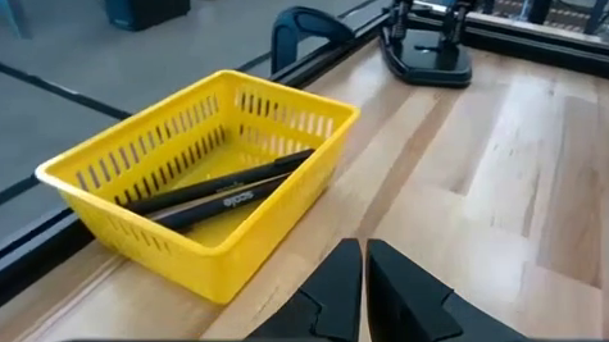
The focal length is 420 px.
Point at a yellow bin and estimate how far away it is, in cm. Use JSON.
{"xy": [239, 121], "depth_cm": 31.4}
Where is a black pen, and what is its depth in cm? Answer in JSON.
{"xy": [209, 190], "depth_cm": 25.6}
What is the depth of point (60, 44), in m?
2.62
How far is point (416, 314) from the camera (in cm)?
6.5
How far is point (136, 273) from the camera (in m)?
0.22
